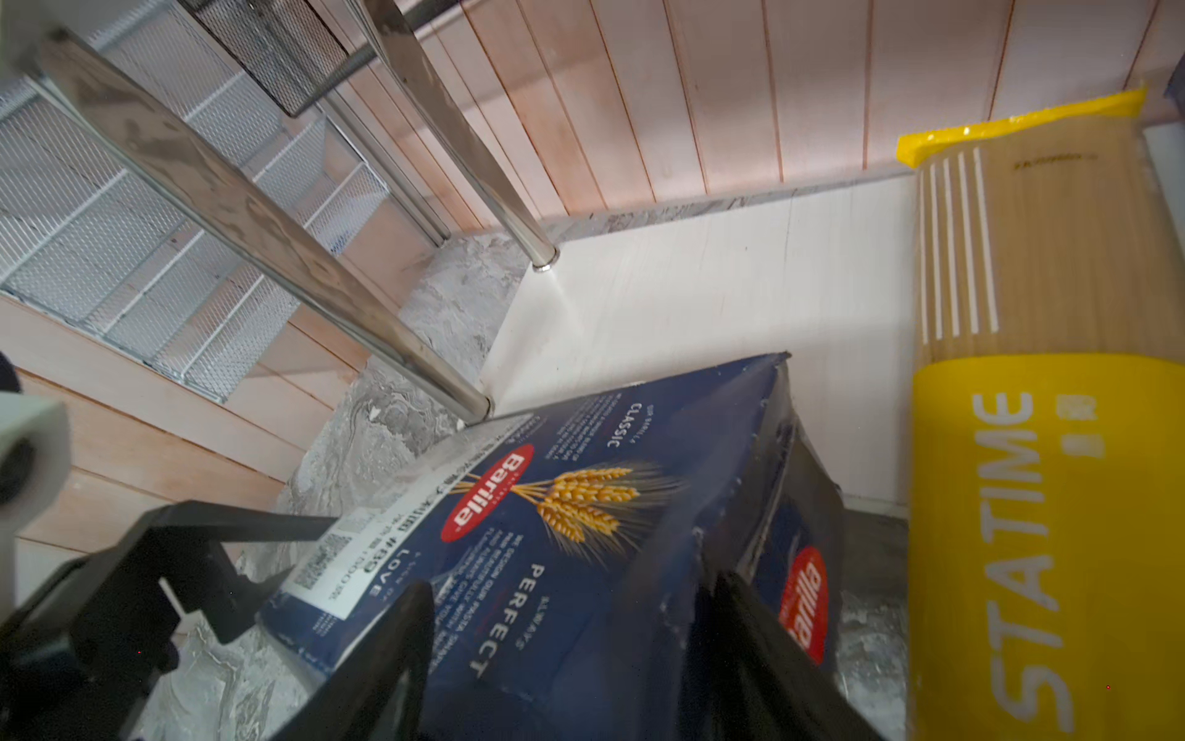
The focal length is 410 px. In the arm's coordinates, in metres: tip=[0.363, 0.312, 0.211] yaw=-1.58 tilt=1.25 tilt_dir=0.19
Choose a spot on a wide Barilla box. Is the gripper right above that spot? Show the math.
Wide Barilla box: pixel (569, 518)
Going straight down, the gripper lands at: (564, 602)
Offset right in the picture ~ -0.006 m
Offset up in the picture ~ 0.025 m
Picture right, in the arm's axes = (cos(yaw), sin(yaw)) = (cos(-1.58), sin(-1.58)) = (-0.009, -1.000)
Picture up, in the arm's axes = (-sin(yaw), cos(yaw)) = (1.000, -0.009)
Move = offset right * picture right + offset up * picture up = -0.006 * (-0.009, -1.000) + 0.025 * (1.000, -0.009) = (0.025, 0.006) m
Target = tip + move = (0.363, 0.312) + (0.025, 0.006) = (0.388, 0.318) m
Length of the move = sqrt(0.025**2 + 0.006**2) = 0.026 m
Lined up (within 0.02 m)? 0.026 >= 0.02, so no
